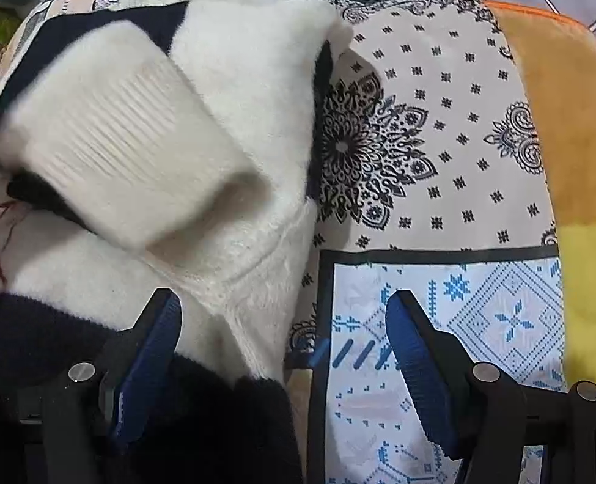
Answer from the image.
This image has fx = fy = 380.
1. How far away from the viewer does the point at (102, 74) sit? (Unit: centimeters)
13.6cm.
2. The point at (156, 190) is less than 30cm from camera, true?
Yes.
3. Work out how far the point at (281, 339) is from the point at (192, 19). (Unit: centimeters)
16.7cm.
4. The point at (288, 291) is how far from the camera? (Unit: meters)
0.150m.
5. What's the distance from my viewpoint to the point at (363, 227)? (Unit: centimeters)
19.2cm.
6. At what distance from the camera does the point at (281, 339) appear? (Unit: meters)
0.143m.
